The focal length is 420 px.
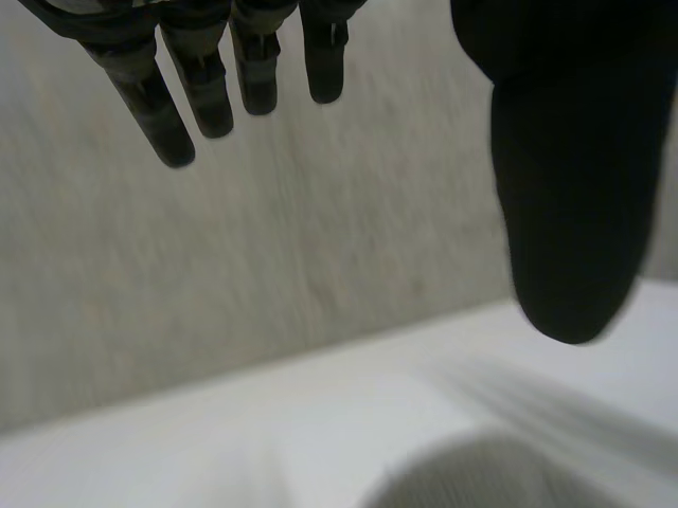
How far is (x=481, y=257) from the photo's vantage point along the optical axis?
31.48 inches

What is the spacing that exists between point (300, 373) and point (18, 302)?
41.1 centimetres

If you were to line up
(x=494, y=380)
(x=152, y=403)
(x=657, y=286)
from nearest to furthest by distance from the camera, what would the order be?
1. (x=494, y=380)
2. (x=152, y=403)
3. (x=657, y=286)

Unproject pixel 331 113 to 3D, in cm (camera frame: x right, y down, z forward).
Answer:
(-1.5, -23.9, 68.9)

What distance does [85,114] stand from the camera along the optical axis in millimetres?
583

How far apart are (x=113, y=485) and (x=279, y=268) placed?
364mm

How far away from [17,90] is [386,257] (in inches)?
23.37

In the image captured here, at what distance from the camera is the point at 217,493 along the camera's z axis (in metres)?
0.383

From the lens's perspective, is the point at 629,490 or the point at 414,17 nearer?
the point at 629,490

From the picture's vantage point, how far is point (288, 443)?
446mm

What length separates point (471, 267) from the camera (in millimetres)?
795

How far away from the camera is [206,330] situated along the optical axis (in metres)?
0.657

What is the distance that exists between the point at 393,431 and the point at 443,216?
1.447ft

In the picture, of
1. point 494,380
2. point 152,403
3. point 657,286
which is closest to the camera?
point 494,380

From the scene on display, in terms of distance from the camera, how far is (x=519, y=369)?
523mm

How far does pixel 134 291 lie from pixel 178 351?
11.5cm

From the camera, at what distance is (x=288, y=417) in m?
0.505

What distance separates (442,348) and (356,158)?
0.343 meters

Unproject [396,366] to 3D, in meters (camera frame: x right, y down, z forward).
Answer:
(0.082, 0.159, 0.604)

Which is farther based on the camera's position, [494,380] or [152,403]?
[152,403]

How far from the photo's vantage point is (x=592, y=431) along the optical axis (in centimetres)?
37.8

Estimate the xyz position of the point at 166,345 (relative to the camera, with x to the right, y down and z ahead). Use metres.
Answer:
(-0.268, 0.136, 0.641)

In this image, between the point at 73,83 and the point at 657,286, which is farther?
the point at 657,286
